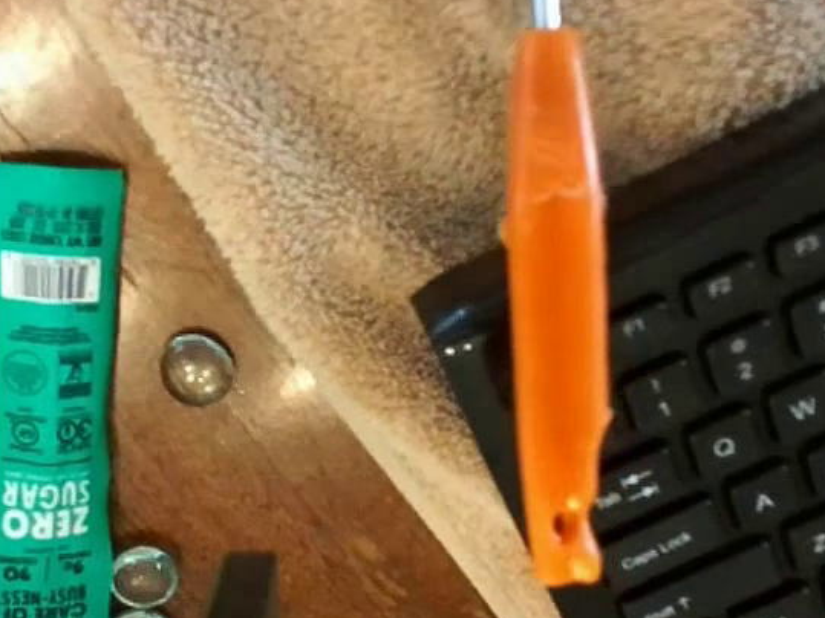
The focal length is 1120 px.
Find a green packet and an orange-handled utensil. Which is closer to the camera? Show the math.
Green packet: pixel (51, 205), depth ≈ 25.3 cm
Orange-handled utensil: pixel (554, 205), depth ≈ 19.8 cm
Compare the depths: 19.8 < 25.3
Closer to the camera: orange-handled utensil
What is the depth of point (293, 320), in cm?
26.1
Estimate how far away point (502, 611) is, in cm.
32.0
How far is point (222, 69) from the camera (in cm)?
23.5
